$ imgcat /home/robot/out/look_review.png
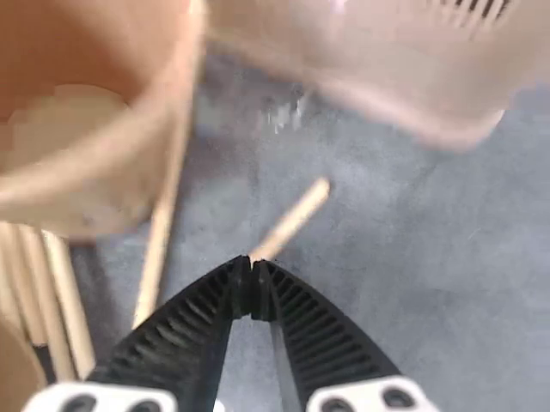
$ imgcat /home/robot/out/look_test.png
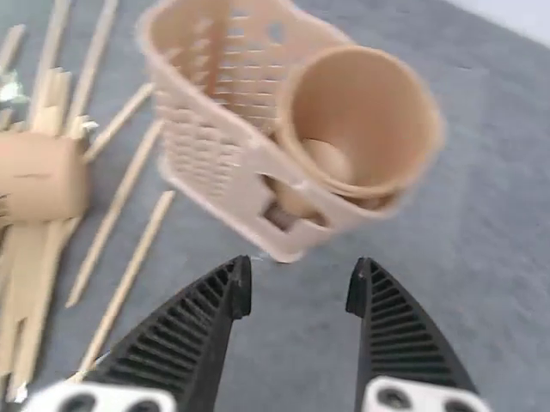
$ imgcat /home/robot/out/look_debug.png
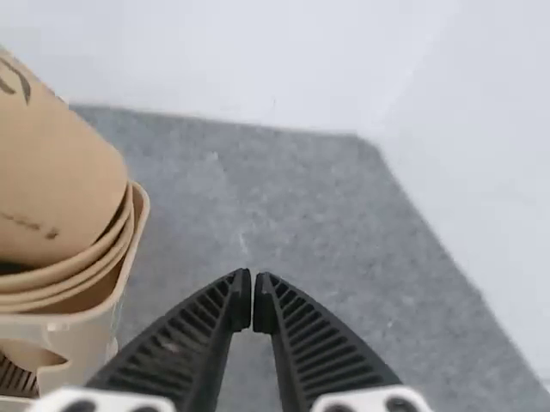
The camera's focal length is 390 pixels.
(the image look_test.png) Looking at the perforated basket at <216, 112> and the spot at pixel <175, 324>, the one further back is the perforated basket at <216, 112>.
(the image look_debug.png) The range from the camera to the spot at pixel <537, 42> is 44 cm.
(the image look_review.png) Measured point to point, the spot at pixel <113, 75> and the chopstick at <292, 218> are 9 cm apart.
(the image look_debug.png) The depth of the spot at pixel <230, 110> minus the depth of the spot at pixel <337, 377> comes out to 49 cm.
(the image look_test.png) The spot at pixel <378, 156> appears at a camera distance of 22 cm.
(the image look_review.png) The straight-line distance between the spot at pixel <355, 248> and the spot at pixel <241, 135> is 6 cm.
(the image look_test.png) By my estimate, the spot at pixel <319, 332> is 31 cm from the camera.
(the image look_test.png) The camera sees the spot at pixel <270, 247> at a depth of 32 cm.
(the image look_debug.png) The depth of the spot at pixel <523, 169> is 46 cm.
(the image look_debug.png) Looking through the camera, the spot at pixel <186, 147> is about 48 cm away.
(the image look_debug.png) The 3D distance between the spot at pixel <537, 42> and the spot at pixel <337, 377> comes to 51 cm.
